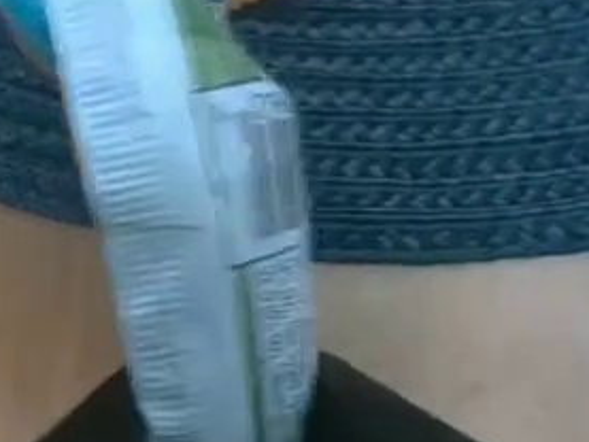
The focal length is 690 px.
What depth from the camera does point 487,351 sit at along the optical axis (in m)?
0.114

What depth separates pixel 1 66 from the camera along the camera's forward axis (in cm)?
10.2

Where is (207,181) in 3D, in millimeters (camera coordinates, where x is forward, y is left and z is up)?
(79, 10, 4)

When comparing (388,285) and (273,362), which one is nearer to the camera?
(273,362)

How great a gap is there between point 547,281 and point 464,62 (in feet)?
0.117

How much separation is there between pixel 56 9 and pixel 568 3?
7.3 centimetres

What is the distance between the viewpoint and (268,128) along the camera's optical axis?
0.081 metres

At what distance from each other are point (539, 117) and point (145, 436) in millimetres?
73

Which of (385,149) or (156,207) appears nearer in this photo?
(156,207)

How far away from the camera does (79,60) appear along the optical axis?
7.5 cm

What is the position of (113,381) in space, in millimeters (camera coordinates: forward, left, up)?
(88, 24, -21)

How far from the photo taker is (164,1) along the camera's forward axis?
0.077 metres

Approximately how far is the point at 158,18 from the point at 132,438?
0.047 metres

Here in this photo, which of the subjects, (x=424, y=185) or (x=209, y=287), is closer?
(x=209, y=287)

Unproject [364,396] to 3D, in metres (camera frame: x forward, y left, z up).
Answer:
(0.088, -0.008, -0.022)

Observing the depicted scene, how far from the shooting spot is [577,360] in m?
0.115

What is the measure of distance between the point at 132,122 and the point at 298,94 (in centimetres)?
3.6

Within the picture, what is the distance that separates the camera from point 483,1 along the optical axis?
0.352ft

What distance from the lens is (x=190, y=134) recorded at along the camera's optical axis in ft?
0.254

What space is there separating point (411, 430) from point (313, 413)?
1.5 centimetres

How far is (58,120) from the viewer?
10.4cm
